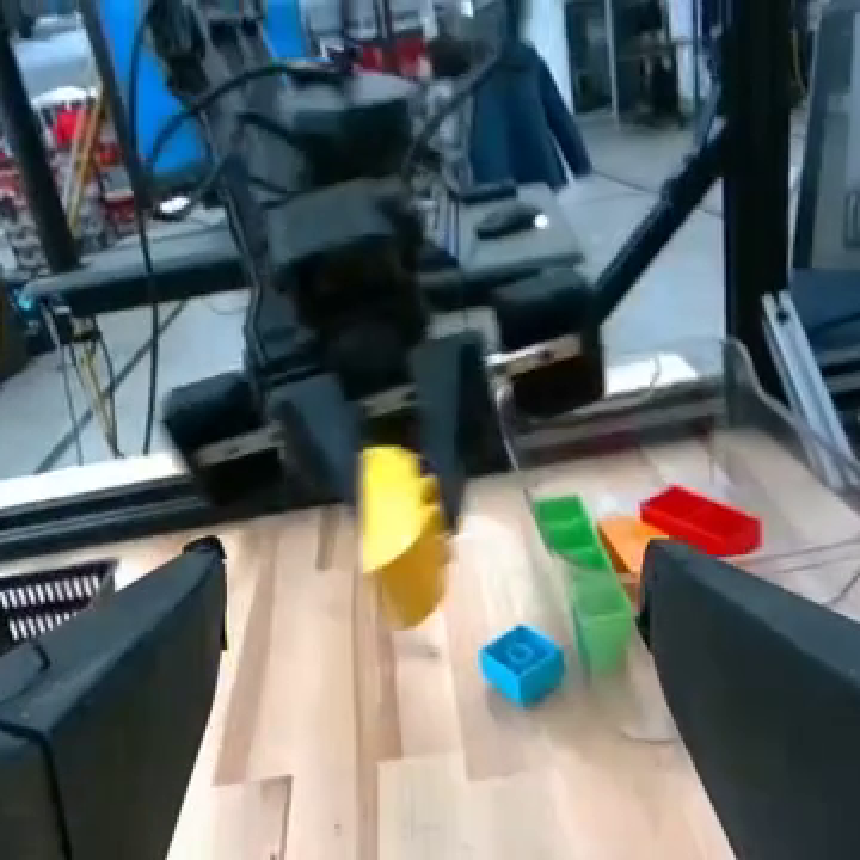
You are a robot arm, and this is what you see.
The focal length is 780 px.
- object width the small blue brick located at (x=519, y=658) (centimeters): 3.9
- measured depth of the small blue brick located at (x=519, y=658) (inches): 16.2
